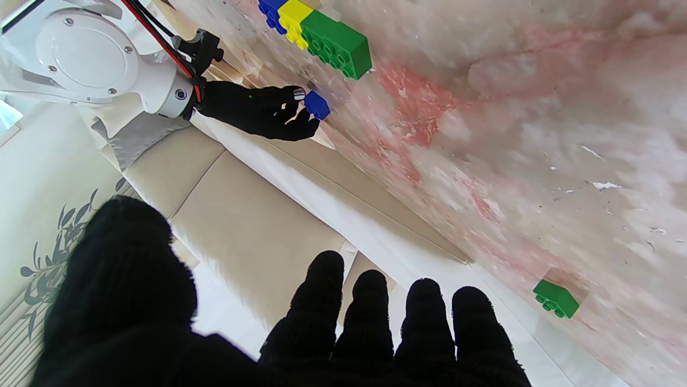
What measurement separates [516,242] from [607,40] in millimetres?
255

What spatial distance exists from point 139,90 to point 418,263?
1.562 feet

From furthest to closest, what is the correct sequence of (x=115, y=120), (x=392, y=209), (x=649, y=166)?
1. (x=115, y=120)
2. (x=392, y=209)
3. (x=649, y=166)

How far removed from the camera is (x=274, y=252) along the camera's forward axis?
1.890ft

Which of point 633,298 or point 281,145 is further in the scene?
point 281,145

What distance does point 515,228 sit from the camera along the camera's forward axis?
300 millimetres

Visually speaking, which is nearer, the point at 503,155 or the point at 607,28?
the point at 607,28

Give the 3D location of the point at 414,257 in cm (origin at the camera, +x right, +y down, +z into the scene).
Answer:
(12.2, 10.6, 53.1)

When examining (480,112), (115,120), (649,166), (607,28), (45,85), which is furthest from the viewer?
(115,120)

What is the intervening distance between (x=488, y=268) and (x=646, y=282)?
286 millimetres

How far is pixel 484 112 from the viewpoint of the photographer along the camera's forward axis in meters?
0.20

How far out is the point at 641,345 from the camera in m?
0.30

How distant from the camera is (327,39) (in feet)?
0.76

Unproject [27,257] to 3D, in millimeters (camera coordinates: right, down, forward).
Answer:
(-747, 139, 671)

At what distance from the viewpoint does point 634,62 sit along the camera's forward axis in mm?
111

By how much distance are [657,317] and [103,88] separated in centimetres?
54.4

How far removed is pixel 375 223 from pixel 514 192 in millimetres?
330

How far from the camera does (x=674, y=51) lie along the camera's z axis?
0.323ft

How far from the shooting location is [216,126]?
698 millimetres

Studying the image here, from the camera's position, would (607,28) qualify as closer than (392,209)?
Yes

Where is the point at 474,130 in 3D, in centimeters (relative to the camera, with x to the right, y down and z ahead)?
(9.6, -5.1, 22.1)

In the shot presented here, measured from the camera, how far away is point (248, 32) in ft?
1.32
